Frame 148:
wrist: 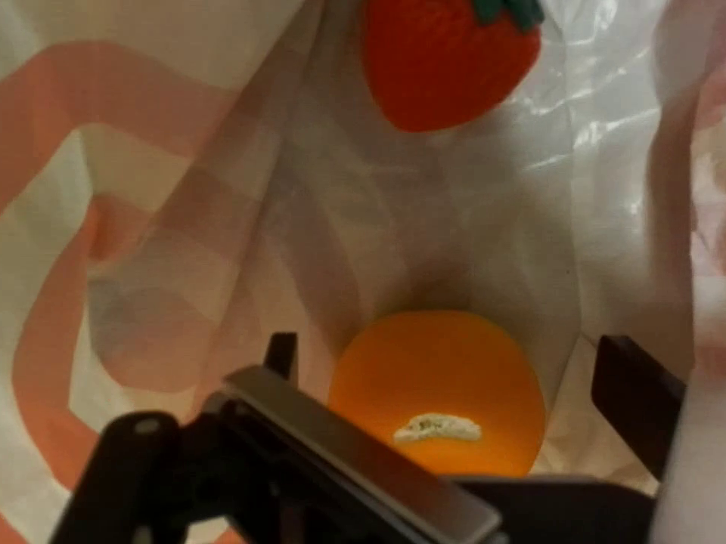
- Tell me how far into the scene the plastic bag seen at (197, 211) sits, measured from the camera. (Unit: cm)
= 18.4
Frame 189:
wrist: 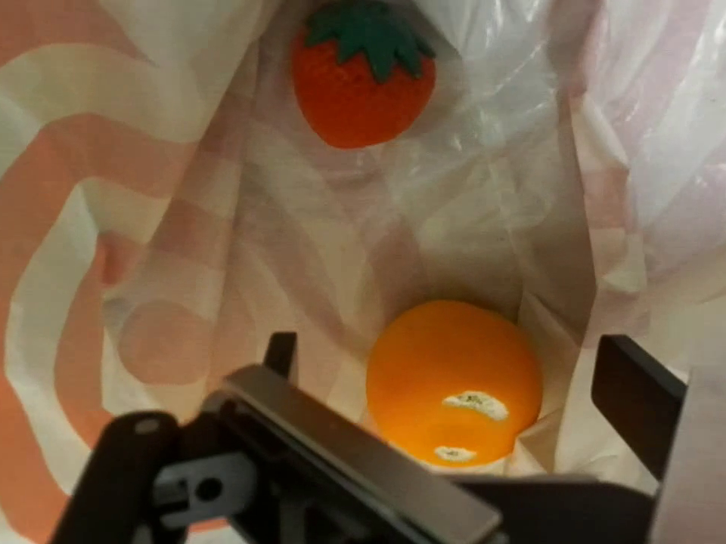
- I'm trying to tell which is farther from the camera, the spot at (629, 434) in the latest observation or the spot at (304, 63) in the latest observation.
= spot at (304, 63) in the latest observation
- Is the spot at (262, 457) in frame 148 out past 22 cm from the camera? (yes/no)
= No.
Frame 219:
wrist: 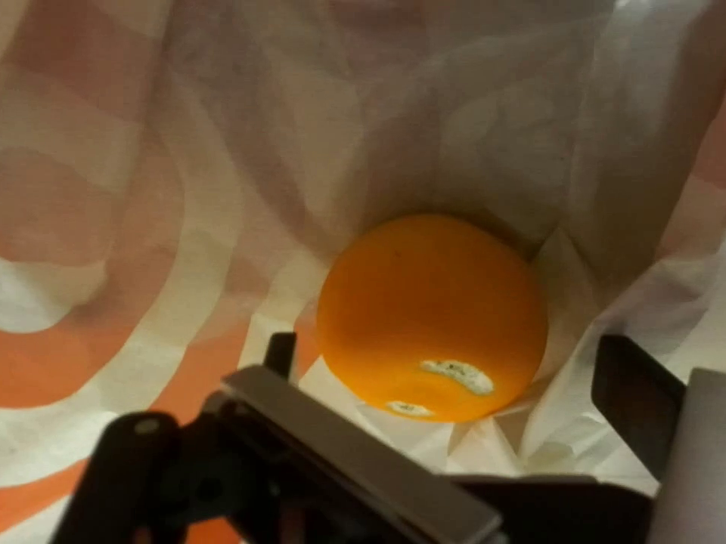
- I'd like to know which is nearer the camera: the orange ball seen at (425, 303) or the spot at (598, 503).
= spot at (598, 503)
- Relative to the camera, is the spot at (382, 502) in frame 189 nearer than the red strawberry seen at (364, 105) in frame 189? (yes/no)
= Yes.
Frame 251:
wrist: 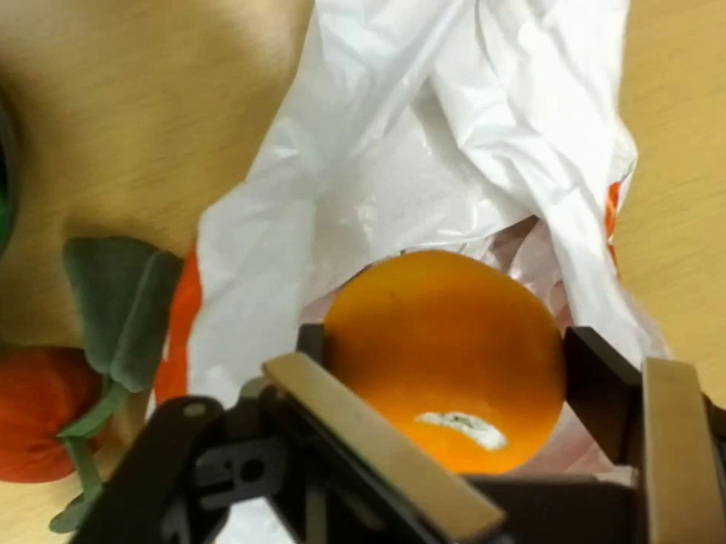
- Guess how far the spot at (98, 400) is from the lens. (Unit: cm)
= 29.9
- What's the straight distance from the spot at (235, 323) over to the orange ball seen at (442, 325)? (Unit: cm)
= 12.0
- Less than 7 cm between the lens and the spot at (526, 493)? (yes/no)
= No.
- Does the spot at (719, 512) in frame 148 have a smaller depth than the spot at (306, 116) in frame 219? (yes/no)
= Yes.
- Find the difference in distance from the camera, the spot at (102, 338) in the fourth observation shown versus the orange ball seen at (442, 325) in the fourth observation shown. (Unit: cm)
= 15.9
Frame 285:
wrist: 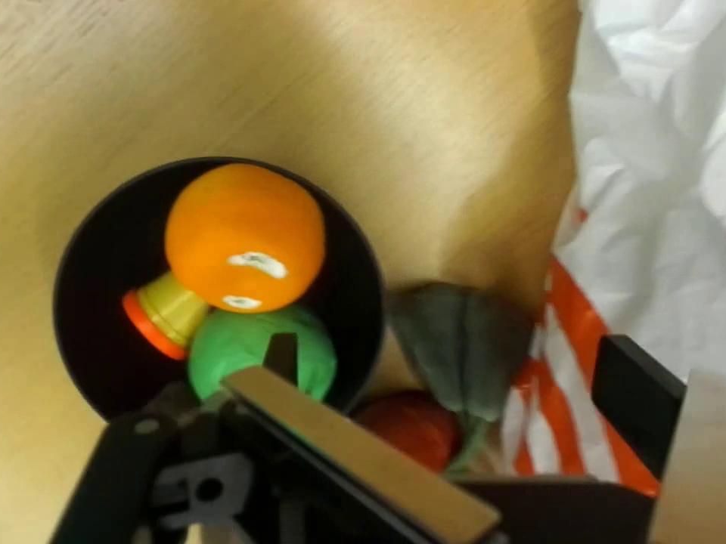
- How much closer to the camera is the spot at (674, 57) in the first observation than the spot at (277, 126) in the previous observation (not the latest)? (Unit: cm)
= 12.2
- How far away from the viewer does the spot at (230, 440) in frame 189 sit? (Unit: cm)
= 10.6
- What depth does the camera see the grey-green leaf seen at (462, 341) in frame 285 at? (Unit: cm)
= 34.9
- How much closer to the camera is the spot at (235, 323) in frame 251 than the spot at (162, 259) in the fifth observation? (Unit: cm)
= 10.1
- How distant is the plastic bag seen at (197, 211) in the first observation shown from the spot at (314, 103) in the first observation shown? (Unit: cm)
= 5.4
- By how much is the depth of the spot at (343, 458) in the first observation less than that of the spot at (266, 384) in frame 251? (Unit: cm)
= 3.4
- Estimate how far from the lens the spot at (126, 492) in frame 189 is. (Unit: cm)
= 8.4
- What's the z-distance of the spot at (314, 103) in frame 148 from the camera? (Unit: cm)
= 16.6
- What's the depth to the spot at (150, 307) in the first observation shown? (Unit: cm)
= 19.7
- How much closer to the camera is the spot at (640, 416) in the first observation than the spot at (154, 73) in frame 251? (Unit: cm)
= 17.1
